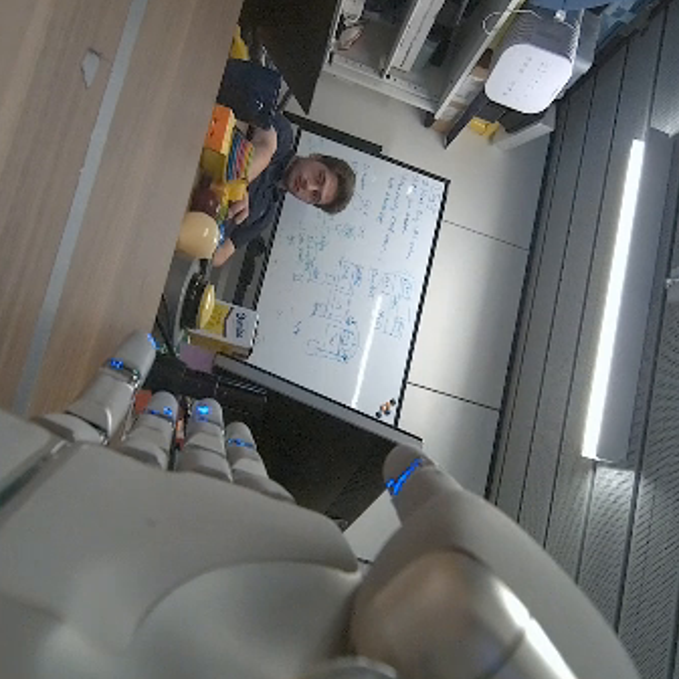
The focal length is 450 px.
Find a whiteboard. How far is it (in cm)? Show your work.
Location: (350, 298)
Edge pixels: (269, 257), (425, 292)
Apparent span = sqrt((425 - 269)^2 + (292 - 257)^2) = 160 px
True span: about 75.0 cm
Depth = focal length * true span / apparent span = 450 * 75.0 / 160 = 210.9 cm
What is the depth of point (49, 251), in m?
0.229
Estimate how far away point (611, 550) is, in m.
1.609
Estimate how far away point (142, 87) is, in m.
0.298
